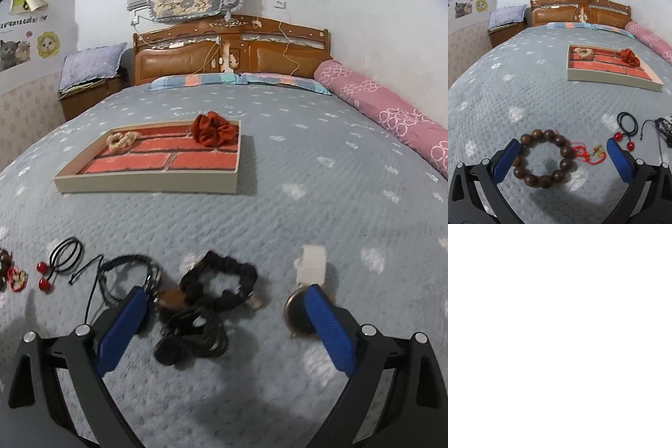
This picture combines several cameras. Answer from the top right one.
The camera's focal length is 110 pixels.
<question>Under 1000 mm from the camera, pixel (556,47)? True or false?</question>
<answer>True</answer>
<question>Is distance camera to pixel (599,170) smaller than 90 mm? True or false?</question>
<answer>False</answer>
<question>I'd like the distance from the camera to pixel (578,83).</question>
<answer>262 mm</answer>
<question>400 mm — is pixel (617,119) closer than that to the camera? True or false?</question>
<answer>True</answer>
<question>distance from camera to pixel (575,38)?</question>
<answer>613 mm</answer>
